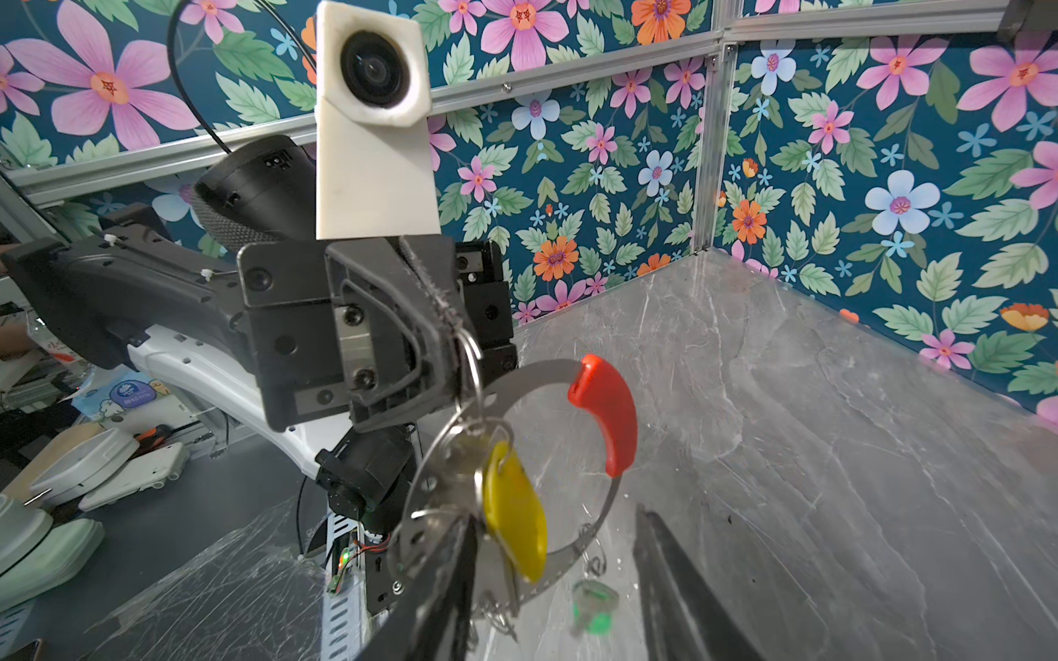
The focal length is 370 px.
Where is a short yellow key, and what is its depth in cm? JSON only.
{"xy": [514, 514], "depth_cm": 9.1}
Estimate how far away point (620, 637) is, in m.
0.35
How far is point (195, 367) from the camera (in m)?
0.32
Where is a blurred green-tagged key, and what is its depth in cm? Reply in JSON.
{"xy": [595, 616], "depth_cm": 36.4}
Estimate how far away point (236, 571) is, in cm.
43.7
